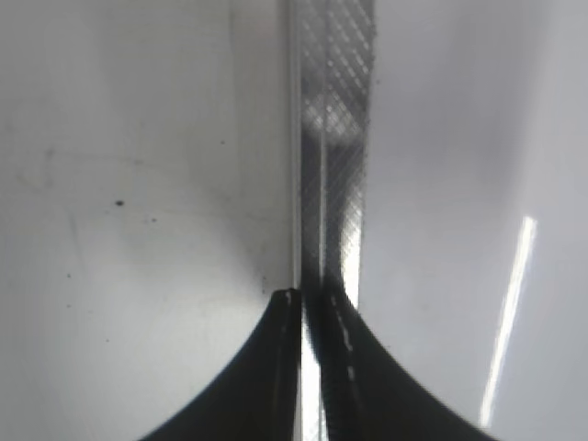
What depth does the camera see pixel 574,38 at? 10.5 centimeters
Work out whether pixel 28,265 or pixel 243,362 is the more distant one. Pixel 28,265
distance from pixel 419,134 to pixel 28,265? 10.0 centimeters
What's the depth to pixel 55,313? 11.8 centimeters
7.9 centimeters — is pixel 419,134 closer than that to the camera? No
Estimate depth: pixel 319,45. 9.6 centimeters
What's the z-distance of pixel 344,316 from the camera? 10.0 centimeters
